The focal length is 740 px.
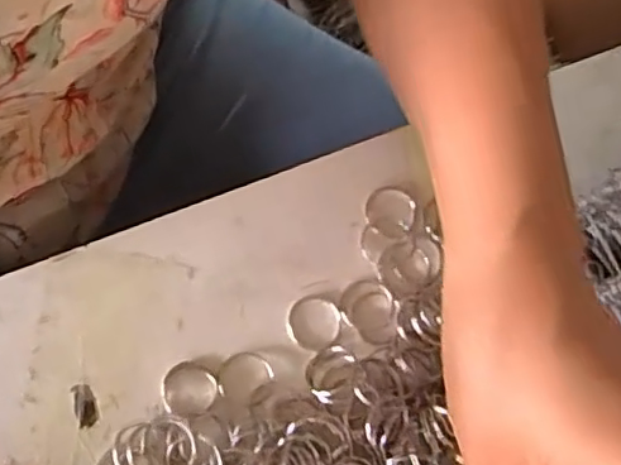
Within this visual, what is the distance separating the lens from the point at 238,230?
0.337 metres

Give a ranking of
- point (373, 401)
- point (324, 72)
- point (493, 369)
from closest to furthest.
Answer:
1. point (493, 369)
2. point (373, 401)
3. point (324, 72)

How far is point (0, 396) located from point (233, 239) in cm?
12.3

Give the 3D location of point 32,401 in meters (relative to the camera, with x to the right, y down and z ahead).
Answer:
(-0.121, 0.073, 0.303)

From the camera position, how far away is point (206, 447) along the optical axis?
0.993ft

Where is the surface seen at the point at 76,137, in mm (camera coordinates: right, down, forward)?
(-100, -41, 304)

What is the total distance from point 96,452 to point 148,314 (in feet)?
0.209

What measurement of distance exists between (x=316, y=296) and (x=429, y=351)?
55mm

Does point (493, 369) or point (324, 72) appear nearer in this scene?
point (493, 369)

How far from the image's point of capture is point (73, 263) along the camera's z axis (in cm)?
31.6

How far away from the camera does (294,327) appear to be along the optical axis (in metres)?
0.333

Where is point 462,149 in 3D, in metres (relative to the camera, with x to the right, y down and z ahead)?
(0.050, -0.028, 0.261)

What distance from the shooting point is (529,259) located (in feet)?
0.764

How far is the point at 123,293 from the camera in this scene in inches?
12.58

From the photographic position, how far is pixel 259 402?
0.319 meters

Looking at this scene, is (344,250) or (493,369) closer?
(493,369)

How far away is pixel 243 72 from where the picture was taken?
426 mm

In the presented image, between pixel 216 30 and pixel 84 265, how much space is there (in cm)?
18.2

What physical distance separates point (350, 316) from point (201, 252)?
0.074 metres

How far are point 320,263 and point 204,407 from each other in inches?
3.32

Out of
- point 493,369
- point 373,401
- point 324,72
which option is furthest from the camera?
point 324,72

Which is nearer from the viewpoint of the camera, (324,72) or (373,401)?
(373,401)

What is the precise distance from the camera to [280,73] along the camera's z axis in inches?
17.15
